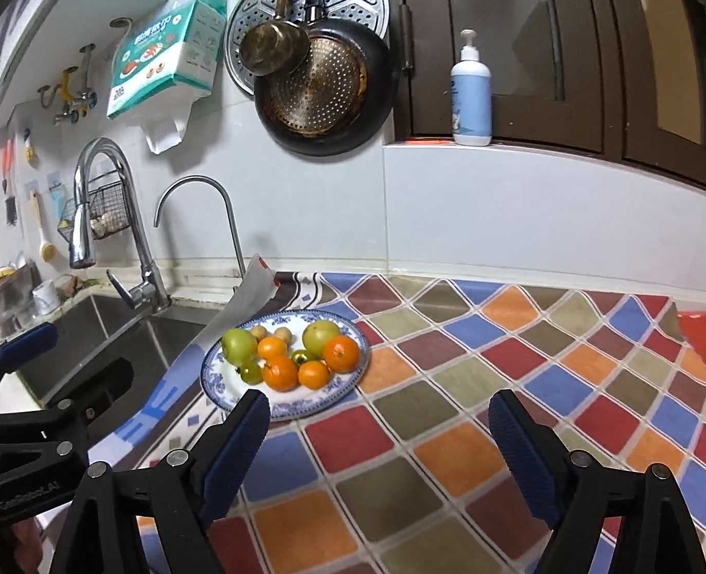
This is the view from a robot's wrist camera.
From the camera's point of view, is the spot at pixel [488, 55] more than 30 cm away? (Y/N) Y.
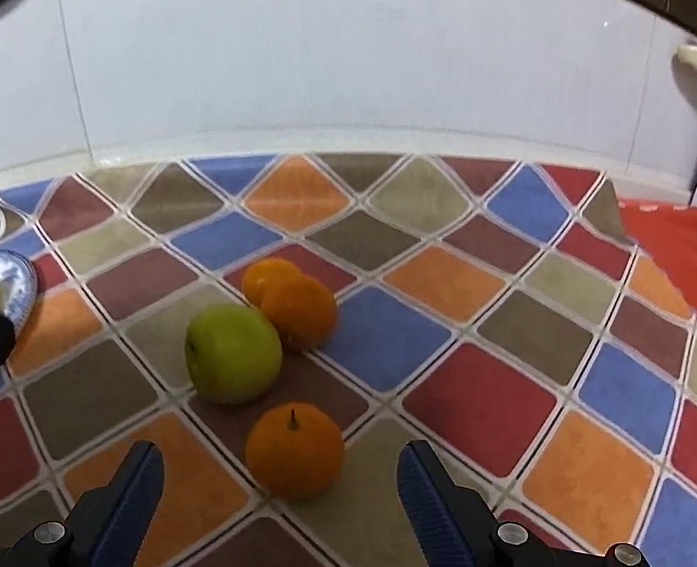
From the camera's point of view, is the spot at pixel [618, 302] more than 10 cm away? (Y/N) Y.
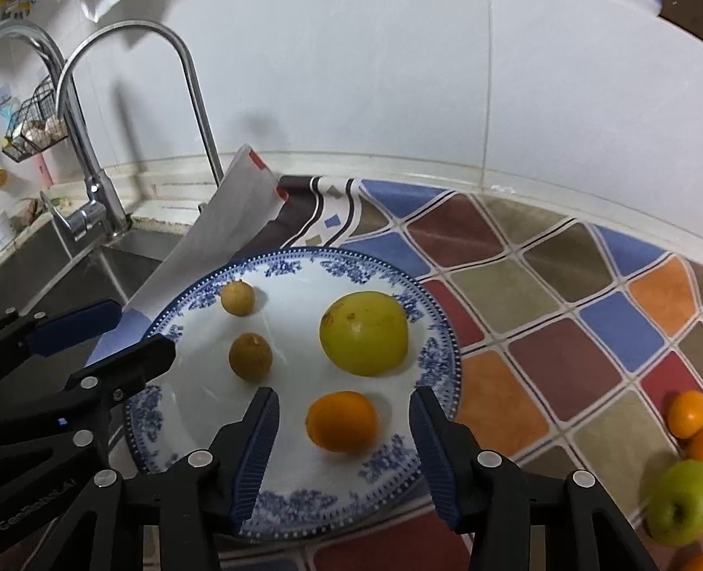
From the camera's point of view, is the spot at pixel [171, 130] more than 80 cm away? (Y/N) N.
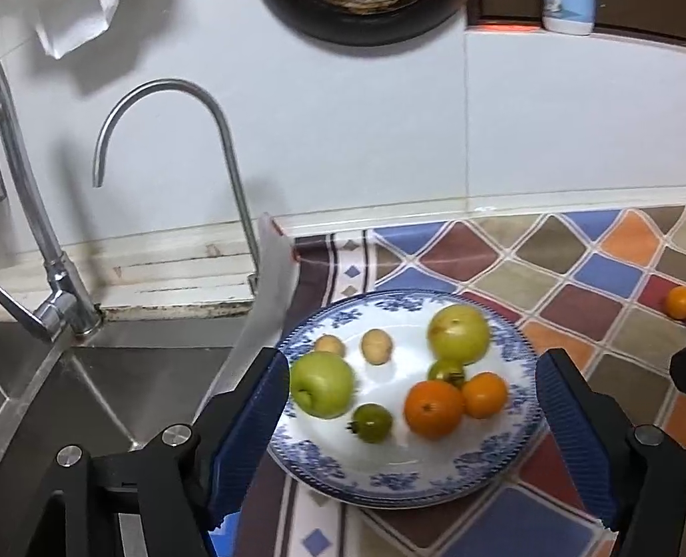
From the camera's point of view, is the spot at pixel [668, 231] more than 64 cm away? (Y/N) N.
